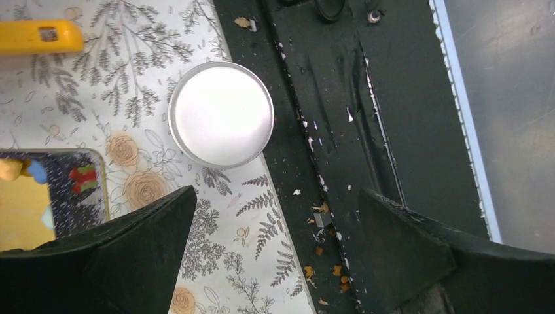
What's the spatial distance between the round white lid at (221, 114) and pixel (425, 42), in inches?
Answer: 7
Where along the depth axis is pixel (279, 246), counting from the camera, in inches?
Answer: 10
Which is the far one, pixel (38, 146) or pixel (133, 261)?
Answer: pixel (38, 146)
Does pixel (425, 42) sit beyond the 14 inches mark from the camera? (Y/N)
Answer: N
